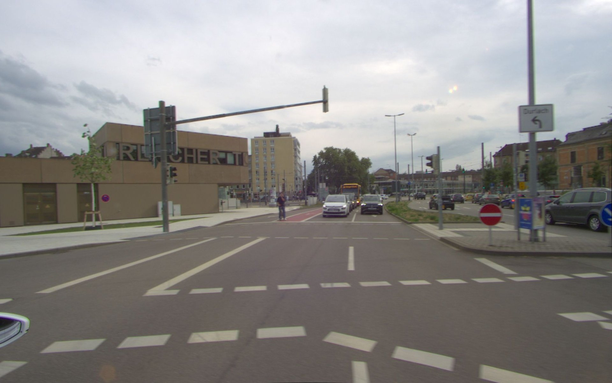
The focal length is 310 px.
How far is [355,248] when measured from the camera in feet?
29.9

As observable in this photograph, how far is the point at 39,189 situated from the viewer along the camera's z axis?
2231 cm

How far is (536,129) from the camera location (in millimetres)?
8969

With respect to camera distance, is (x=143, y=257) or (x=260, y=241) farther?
(x=260, y=241)

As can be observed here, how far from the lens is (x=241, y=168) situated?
32916mm

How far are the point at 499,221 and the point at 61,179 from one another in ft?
89.7

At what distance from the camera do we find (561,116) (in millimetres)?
8758

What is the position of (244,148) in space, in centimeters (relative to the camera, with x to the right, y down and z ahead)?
(-652, -500, 3322)

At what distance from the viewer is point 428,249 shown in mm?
8853

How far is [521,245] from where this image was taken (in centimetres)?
850

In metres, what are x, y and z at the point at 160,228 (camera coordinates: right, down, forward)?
(-7.73, 1.59, 16.59)

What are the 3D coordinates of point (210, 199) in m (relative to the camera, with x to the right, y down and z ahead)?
(-9.36, 0.24, 30.56)

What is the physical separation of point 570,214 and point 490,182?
42696 mm

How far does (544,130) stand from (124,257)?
11997mm

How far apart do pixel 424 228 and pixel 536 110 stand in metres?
6.78

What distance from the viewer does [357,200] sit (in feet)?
139

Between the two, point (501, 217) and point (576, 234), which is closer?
point (501, 217)

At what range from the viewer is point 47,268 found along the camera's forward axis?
6.96m

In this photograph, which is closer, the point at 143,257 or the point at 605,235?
the point at 143,257

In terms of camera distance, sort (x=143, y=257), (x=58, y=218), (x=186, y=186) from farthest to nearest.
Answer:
1. (x=186, y=186)
2. (x=58, y=218)
3. (x=143, y=257)

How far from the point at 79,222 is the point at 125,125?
8.31m

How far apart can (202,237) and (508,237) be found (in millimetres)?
10777

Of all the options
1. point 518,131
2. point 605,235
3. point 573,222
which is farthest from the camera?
point 573,222
